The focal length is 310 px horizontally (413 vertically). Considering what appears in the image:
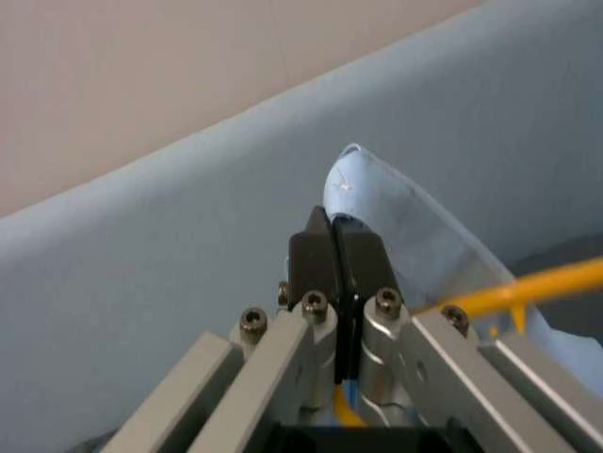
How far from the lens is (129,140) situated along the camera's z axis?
0.553 metres

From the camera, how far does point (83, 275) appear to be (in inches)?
21.67

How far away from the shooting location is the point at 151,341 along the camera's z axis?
0.607 metres

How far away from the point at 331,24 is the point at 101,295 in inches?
22.12

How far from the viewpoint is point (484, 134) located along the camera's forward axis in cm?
56.2

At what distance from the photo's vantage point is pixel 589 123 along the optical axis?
0.571 m

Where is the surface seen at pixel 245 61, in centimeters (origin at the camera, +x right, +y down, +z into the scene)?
(-9.3, -22.1, 53.7)

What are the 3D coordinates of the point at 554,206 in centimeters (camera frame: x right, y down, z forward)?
(53.3, -3.6, 62.6)

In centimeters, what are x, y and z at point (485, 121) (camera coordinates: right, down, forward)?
(34.5, -14.8, 55.5)

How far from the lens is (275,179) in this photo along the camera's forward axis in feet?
1.799

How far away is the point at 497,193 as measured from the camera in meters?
0.604

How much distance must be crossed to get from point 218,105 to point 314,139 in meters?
0.181

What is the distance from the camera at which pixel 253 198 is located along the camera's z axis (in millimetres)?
553

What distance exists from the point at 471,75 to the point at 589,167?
30.6cm

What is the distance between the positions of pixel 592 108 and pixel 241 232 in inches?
26.63

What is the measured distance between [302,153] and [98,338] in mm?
476

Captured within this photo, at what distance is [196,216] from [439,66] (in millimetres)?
469

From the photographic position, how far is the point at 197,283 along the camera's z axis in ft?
1.908
